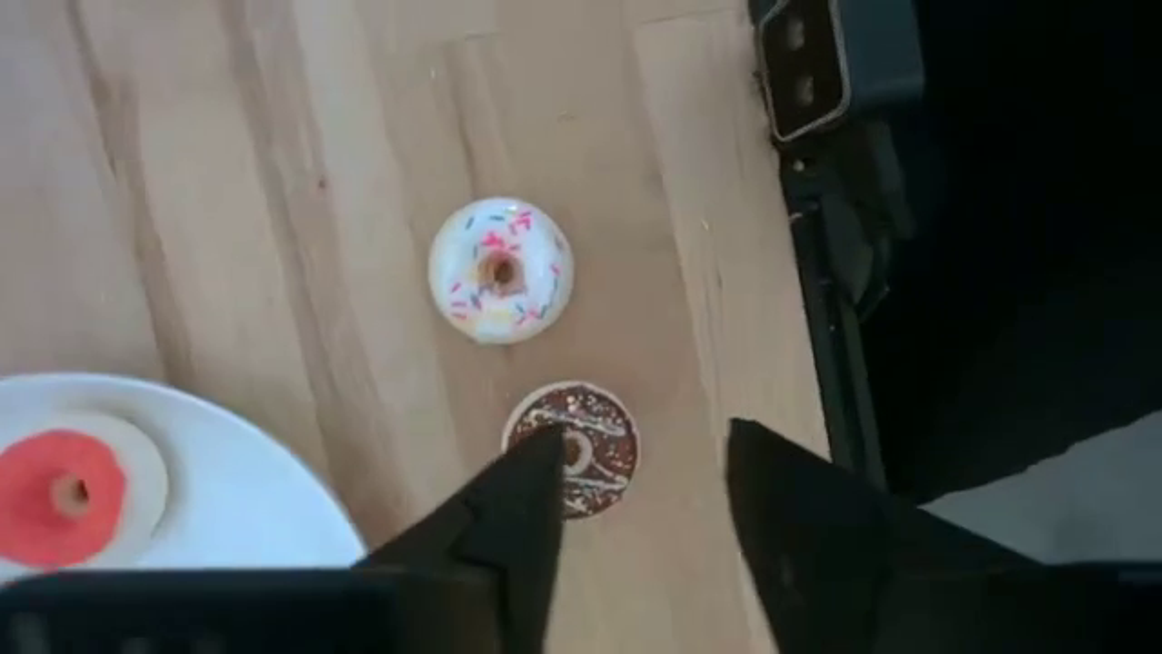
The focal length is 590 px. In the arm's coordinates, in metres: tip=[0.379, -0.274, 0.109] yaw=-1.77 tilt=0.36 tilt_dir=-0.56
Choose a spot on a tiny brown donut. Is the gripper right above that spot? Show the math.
Tiny brown donut: at (574, 406)
Where the gripper would land: (578, 385)
Offset right in the picture ≈ -0.002 m
Offset up in the picture ≈ -0.007 m
Picture right, in the arm's axes = (cos(yaw), sin(yaw)) = (cos(-1.77), sin(-1.77)) = (-0.198, -0.980)
Picture up, in the arm's axes = (-sin(yaw), cos(yaw)) = (0.980, -0.198)
Move = offset right · picture right + offset up · picture up = -0.002 · (-0.198, -0.980) + (-0.007) · (0.980, -0.198) = (-0.006, 0.003) m
Target = tip + move = (0.379, -0.274) + (-0.006, 0.003) = (0.373, -0.271) m
Distance to move = √((-0.006)² + 0.003²) = 0.007 m
Lined up (within 0.02 m)? 0.007 < 0.02, so yes
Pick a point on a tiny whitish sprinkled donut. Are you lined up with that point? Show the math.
Tiny whitish sprinkled donut: at (502, 255)
Where the gripper would land: (578, 385)
Offset right in the picture ≈ -0.026 m
Offset up in the picture ≈ 0.044 m
Picture right, in the arm's axes = (cos(yaw), sin(yaw)) = (cos(-1.77), sin(-1.77)) = (-0.198, -0.980)
Picture up, in the arm's axes = (-sin(yaw), cos(yaw)) = (0.980, -0.198)
Move = offset right · picture right + offset up · picture up = -0.026 · (-0.198, -0.980) + 0.044 · (0.980, -0.198) = (0.048, 0.017) m
Target = tip + move = (0.379, -0.274) + (0.048, 0.017) = (0.427, -0.257) m
Distance to move = √(0.048² + 0.017²) = 0.051 m
Lined up (within 0.02 m)? 0.051 ≥ 0.02, so no
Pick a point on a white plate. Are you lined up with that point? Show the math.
White plate: at (256, 516)
Where the gripper would land: (578, 385)
Offset right in the picture ≈ -0.112 m
Offset up in the picture ≈ -0.046 m
Picture right, in the arm's axes = (cos(yaw), sin(yaw)) = (cos(-1.77), sin(-1.77)) = (-0.198, -0.980)
Picture up, in the arm's axes = (-sin(yaw), cos(yaw)) = (0.980, -0.198)
Move = offset right · picture right + offset up · picture up = -0.112 · (-0.198, -0.980) + (-0.046) · (0.980, -0.198) = (-0.023, 0.119) m
Target = tip + move = (0.379, -0.274) + (-0.023, 0.119) = (0.356, -0.155) m
Distance to move = √((-0.023)² + 0.119²) = 0.121 m
Lined up (within 0.02 m)? 0.121 ≥ 0.02, so no
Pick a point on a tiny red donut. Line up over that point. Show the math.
Tiny red donut: at (55, 536)
Where the gripper would land: (578, 385)
Offset right in the picture ≈ -0.166 m
Offset up in the picture ≈ -0.046 m
Picture right, in the arm's axes = (cos(yaw), sin(yaw)) = (cos(-1.77), sin(-1.77)) = (-0.198, -0.980)
Picture up, in the arm's axes = (-sin(yaw), cos(yaw)) = (0.980, -0.198)
Move = offset right · picture right + offset up · picture up = -0.166 · (-0.198, -0.980) + (-0.046) · (0.980, -0.198) = (-0.012, 0.172) m
Target = tip + move = (0.379, -0.274) + (-0.012, 0.172) = (0.367, -0.102) m
Distance to move = √((-0.012)² + 0.172²) = 0.172 m
Lined up already (within 0.02 m)? 0.172 ≥ 0.02, so no
